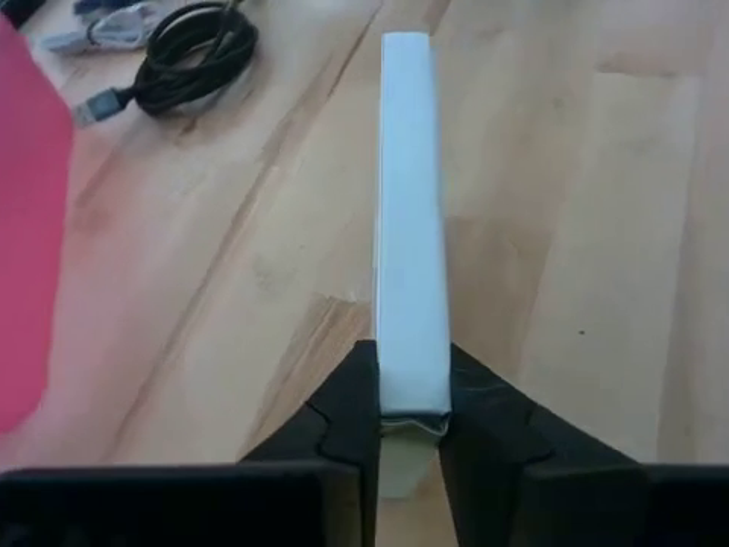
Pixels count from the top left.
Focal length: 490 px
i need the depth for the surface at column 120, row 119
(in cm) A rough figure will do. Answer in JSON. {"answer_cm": 32}
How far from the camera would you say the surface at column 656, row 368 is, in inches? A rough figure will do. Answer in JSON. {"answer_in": 6}
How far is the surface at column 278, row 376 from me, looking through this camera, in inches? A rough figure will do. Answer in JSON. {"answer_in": 8}
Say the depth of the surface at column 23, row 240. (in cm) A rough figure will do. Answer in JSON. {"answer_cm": 24}
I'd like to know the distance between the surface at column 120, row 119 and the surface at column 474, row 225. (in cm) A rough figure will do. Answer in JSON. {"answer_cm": 25}
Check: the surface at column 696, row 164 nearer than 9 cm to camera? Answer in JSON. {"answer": false}
